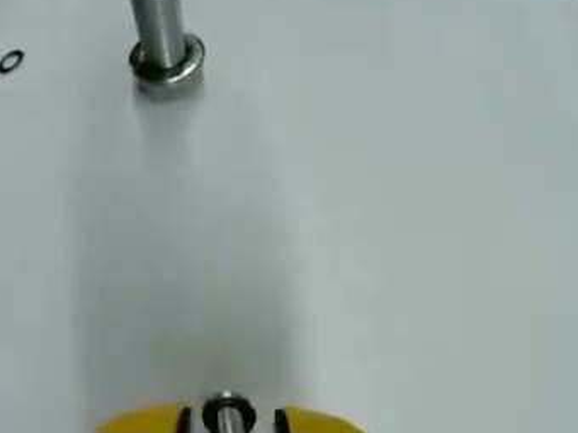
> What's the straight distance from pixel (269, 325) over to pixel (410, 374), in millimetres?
69mm or so.
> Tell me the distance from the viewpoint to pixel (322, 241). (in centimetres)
16cm from the camera.
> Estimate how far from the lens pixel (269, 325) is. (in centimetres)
The camera is 14cm from pixel (269, 325).
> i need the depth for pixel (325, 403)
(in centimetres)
13cm.
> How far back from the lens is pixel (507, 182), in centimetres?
It's 19cm away.
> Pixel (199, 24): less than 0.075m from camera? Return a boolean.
false
